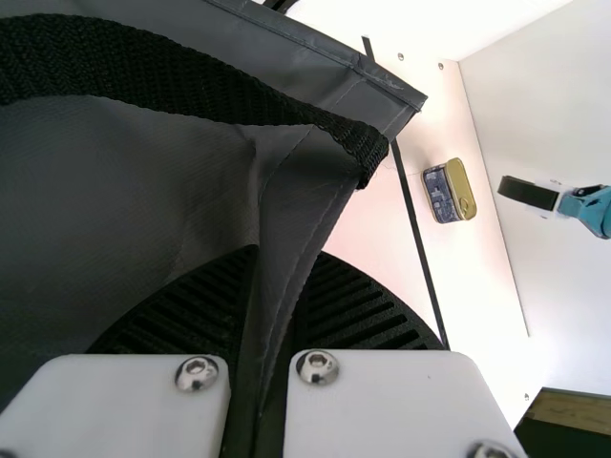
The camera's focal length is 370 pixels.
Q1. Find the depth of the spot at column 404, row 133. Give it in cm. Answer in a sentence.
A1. The scene depth at the spot at column 404, row 133 is 57.0 cm.

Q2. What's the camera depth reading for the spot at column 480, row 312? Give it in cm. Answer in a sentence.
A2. From the viewpoint of this photo, the spot at column 480, row 312 is 62.7 cm away.

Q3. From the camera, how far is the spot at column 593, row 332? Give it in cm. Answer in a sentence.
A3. The camera is separated from the spot at column 593, row 332 by 65.2 cm.

